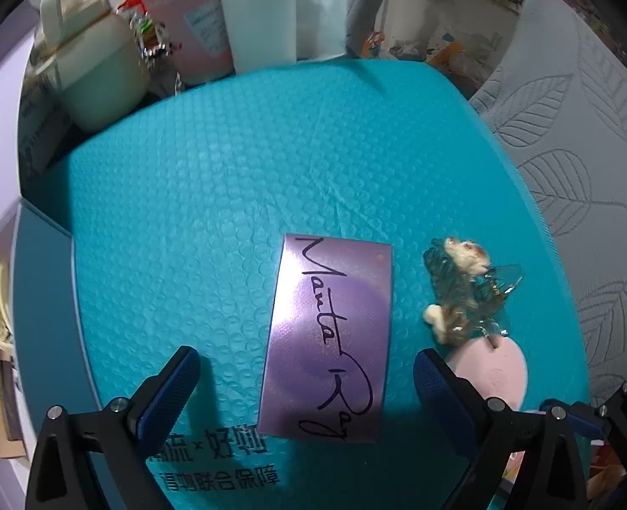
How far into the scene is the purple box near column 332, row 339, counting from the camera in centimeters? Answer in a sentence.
In this image, the depth of the purple box near column 332, row 339 is roughly 9.9 centimeters.
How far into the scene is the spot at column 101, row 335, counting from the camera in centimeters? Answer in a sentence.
The picture puts the spot at column 101, row 335 at a depth of 10.6 centimeters.
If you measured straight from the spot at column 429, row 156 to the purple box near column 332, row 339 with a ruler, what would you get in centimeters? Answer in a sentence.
From the spot at column 429, row 156 to the purple box near column 332, row 339 it is 13.0 centimeters.
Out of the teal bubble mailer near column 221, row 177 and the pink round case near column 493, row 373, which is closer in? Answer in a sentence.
The teal bubble mailer near column 221, row 177 and the pink round case near column 493, row 373 differ in depth, and the closer of them is the pink round case.
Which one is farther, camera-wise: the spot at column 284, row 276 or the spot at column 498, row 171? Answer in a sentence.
Of the spot at column 284, row 276 and the spot at column 498, row 171, the one sitting further away is the spot at column 498, row 171.
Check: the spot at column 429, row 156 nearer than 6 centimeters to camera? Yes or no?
no
